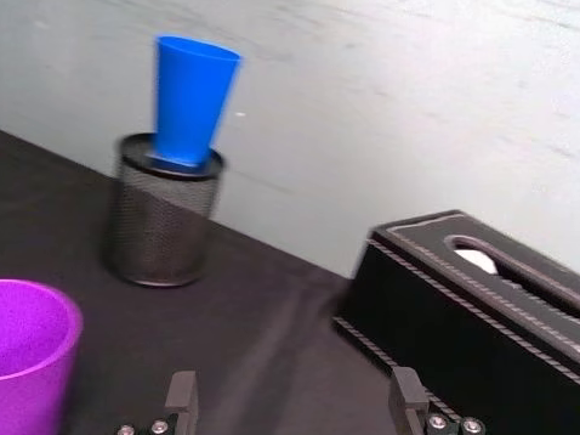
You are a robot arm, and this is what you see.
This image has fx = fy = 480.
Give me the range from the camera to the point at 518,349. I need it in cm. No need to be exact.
28
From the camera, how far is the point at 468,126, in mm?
625
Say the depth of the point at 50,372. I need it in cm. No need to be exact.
17
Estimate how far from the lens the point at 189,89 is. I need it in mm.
332
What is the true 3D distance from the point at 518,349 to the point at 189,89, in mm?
266
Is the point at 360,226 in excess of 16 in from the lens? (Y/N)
Y.
